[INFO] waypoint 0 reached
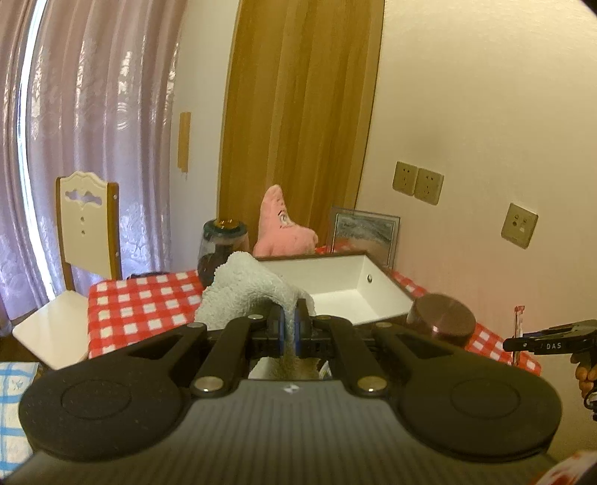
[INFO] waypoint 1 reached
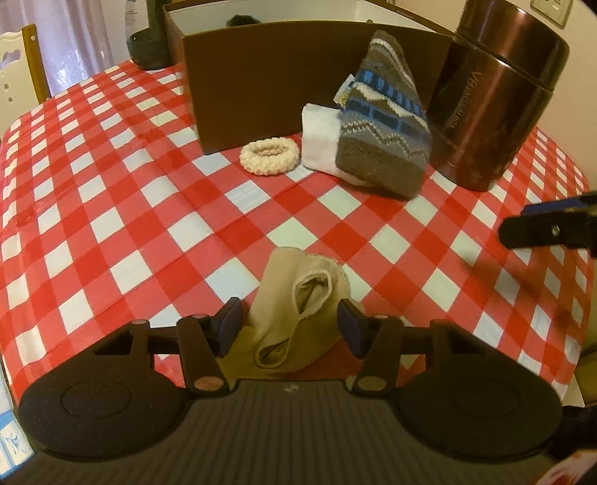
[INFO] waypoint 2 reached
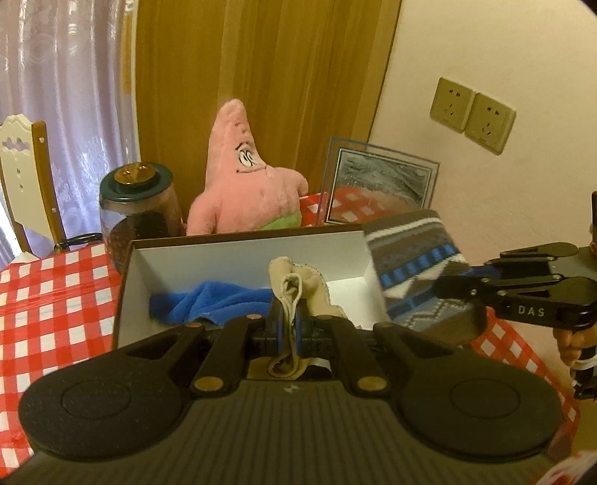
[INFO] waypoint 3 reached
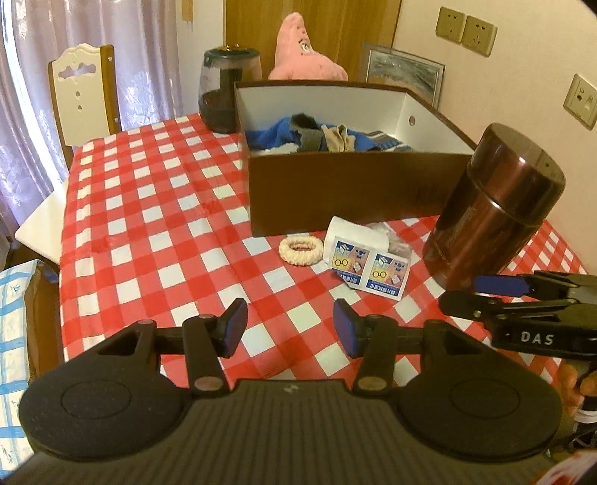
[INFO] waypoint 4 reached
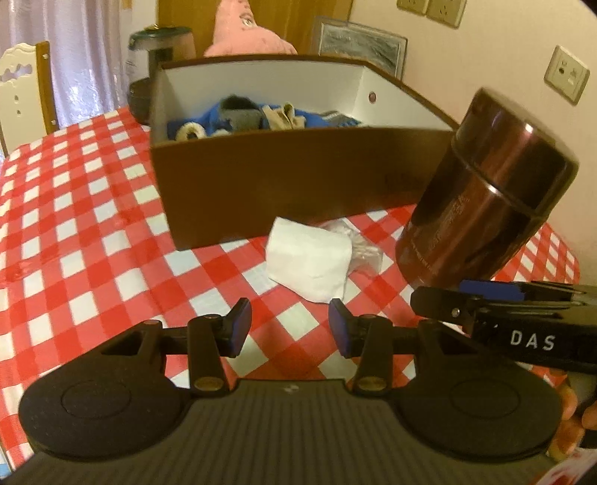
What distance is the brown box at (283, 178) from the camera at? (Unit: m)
0.23 meters
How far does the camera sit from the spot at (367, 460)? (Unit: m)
0.04 meters
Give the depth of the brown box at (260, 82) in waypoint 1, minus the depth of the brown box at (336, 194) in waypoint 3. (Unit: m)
-0.11 meters
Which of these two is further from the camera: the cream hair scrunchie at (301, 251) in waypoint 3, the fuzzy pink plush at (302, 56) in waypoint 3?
the fuzzy pink plush
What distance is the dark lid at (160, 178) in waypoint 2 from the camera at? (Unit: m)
0.33 meters
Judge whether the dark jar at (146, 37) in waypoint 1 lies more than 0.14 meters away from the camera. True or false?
true
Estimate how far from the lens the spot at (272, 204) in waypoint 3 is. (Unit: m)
0.31 meters
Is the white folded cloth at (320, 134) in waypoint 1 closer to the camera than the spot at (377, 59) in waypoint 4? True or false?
true
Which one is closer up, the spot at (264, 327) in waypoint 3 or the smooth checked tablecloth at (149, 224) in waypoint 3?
the spot at (264, 327) in waypoint 3
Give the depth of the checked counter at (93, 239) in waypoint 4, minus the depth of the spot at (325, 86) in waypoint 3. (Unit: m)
-0.20 meters
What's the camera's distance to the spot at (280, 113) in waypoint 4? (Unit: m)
0.37 meters
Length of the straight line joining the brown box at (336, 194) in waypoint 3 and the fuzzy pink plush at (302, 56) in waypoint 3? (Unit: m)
0.36 meters
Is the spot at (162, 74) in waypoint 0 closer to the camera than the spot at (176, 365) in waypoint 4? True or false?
false
